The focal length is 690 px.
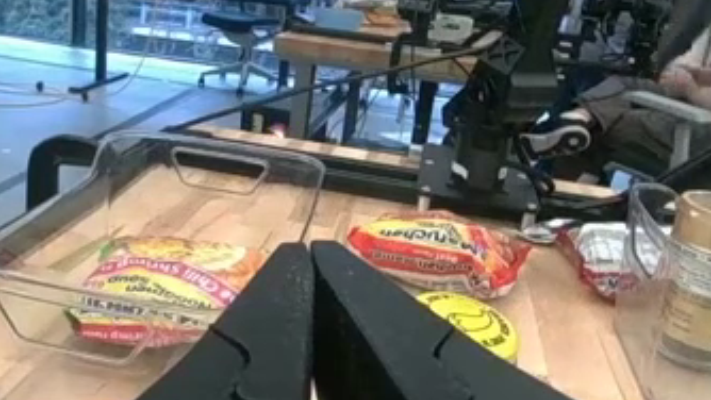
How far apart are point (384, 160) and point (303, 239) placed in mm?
270

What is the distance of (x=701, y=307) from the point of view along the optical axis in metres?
0.511

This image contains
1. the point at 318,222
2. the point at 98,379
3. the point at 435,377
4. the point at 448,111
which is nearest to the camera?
the point at 435,377

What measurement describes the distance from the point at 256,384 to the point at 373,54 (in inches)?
82.42

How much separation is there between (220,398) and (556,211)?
744mm

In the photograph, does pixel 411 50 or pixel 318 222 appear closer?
pixel 318 222

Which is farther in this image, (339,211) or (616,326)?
(339,211)

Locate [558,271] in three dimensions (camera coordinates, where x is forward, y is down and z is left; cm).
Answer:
(65.8, 6.3, -17.9)

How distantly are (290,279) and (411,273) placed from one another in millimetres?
471

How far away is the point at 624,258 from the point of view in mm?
601

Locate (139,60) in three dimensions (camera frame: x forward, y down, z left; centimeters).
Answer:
(473.9, -99.8, 155.0)

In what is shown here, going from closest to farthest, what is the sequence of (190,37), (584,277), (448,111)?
1. (584,277)
2. (448,111)
3. (190,37)

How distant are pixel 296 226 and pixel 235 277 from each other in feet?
0.750

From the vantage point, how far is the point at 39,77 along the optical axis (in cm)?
452.1

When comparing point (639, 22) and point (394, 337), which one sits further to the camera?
point (639, 22)

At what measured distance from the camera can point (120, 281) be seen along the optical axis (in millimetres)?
420

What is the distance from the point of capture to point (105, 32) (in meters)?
4.529

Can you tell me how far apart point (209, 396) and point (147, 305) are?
0.286 metres

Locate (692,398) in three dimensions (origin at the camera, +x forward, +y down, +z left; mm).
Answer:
(492, 128, -216)

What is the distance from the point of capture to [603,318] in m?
0.583

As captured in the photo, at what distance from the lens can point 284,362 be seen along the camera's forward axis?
0.068 m

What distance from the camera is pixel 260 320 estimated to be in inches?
3.04

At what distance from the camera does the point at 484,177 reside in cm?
76.2
